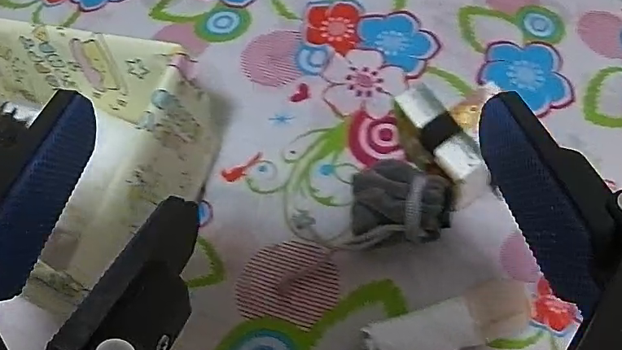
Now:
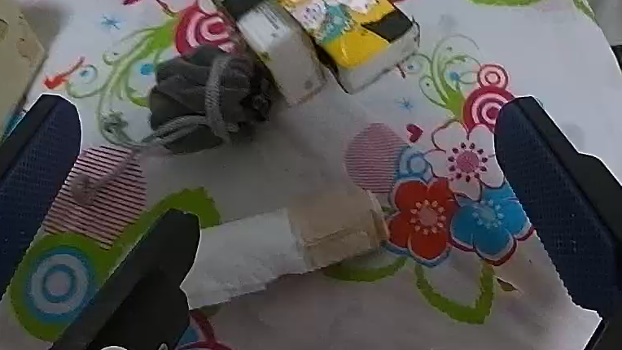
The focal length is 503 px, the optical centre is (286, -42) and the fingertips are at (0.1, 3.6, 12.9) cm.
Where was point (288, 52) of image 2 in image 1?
[476, 177]
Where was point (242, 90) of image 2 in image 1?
[438, 206]
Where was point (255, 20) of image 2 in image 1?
[451, 150]
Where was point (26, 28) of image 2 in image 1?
[211, 126]
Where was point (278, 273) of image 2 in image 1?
[459, 347]
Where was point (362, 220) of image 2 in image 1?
[521, 305]
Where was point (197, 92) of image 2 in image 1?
[398, 206]
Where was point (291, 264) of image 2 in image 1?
[468, 339]
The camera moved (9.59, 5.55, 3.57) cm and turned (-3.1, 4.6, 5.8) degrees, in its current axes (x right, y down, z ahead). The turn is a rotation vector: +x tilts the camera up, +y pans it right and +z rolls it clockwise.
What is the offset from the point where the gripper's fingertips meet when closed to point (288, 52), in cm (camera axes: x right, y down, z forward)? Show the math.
Match in image 1: (476, 177)
Lens distortion: too large to triangulate
Estimated depth: about 22.6 cm
Right of the camera = (x - centre x) * depth / focal length = (288 - 286) * 22.6 / 503 = 0.1 cm
Down from the camera = (y - centre y) * depth / focal length = (52 - (-42)) * 22.6 / 503 = 4.2 cm
Offset = (right, down, depth) - fingertips = (0.1, 4.2, 22.6) - (0.1, 3.6, 12.9) = (0.0, 0.6, 9.7) cm
Is that point where the fingertips would close? no
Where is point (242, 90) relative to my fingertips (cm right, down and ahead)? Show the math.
Match in image 1: (438, 206)
Lens distortion: too large to triangulate
Estimated depth: about 21.9 cm
Right of the camera: about -1.9 cm
Down from the camera: about 5.9 cm
Offset = (right, down, depth) - fingertips = (-1.9, 5.9, 21.9) - (0.1, 3.6, 12.9) = (-2.0, 2.3, 9.0) cm
Is that point where the fingertips would close? no
